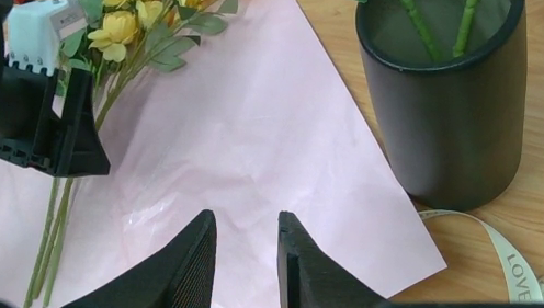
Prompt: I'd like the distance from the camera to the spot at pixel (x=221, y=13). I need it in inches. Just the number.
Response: 21

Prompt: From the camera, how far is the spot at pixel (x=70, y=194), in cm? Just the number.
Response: 53

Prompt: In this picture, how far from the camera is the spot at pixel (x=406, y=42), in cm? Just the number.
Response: 24

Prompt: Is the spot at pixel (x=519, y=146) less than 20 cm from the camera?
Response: no

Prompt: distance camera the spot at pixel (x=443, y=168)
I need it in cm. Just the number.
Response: 29

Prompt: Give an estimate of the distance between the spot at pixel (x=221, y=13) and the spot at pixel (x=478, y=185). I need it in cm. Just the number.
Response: 34

